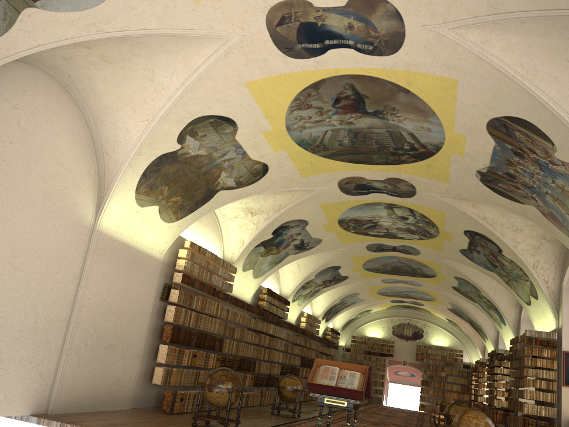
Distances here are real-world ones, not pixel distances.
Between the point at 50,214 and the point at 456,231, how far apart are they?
43.5ft

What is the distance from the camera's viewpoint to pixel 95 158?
38.7ft

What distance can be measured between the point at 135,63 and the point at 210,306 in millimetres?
8858

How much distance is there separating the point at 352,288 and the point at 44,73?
2475cm

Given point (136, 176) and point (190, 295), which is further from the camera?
point (190, 295)

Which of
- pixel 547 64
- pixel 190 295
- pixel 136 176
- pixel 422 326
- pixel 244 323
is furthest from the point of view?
pixel 422 326

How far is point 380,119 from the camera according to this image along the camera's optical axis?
39.9 ft

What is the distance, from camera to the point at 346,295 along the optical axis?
109ft

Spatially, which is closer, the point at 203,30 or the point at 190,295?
the point at 203,30

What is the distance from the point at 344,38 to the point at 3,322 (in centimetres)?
814

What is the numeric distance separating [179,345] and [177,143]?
7.12 m

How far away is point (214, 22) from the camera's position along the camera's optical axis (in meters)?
9.12

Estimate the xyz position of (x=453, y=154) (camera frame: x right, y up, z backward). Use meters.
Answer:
(4.10, 1.42, -12.63)

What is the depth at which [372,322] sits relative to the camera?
42.0 metres

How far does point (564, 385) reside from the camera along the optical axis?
1492 centimetres

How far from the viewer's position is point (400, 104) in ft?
37.0

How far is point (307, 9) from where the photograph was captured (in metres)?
8.84

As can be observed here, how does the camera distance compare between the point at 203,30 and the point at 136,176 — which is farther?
the point at 136,176

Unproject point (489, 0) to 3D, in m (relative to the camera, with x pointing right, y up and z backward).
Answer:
(2.92, 3.03, -7.50)

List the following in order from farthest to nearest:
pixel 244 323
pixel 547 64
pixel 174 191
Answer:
pixel 244 323
pixel 174 191
pixel 547 64

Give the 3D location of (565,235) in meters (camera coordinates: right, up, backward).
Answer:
(6.56, -0.51, -12.15)

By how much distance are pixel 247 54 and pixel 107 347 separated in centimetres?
765

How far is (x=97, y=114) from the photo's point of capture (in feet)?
37.2
